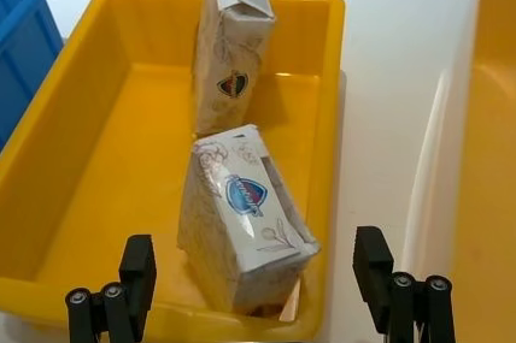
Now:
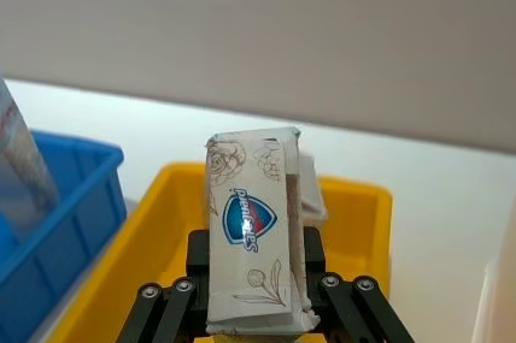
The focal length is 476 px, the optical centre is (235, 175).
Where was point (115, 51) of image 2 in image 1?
out of view
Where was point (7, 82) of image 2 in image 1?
out of view
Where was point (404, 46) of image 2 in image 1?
out of view
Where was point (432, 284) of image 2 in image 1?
[386, 95]
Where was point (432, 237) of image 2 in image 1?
[387, 51]
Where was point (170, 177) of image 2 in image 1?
[106, 1]
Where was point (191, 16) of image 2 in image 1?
out of view
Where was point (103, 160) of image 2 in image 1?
out of view
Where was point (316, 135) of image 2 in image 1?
out of view
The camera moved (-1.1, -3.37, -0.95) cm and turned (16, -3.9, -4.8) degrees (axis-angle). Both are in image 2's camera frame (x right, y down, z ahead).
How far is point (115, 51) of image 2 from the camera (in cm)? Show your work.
Same point in image 1: out of view, so can't triangulate
Estimated depth ≈ 58.1 cm
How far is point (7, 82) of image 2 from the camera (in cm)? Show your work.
Same point in image 1: out of view, so can't triangulate
Estimated depth ≈ 66.8 cm
